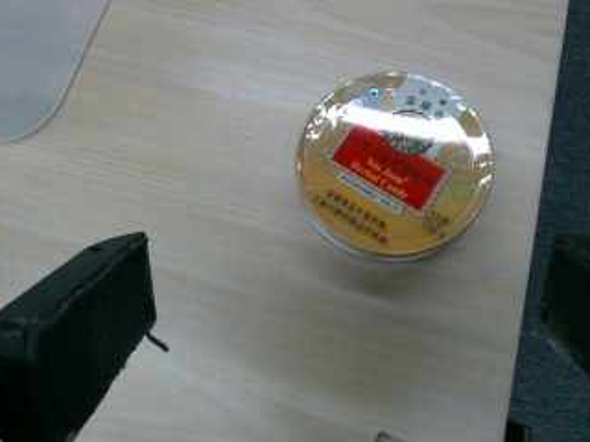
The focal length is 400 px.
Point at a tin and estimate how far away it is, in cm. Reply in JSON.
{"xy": [393, 164], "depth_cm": 14.1}
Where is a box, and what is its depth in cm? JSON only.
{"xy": [4, 63], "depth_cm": 19.4}
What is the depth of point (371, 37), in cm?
18.2
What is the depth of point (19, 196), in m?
0.177
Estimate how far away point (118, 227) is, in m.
0.170
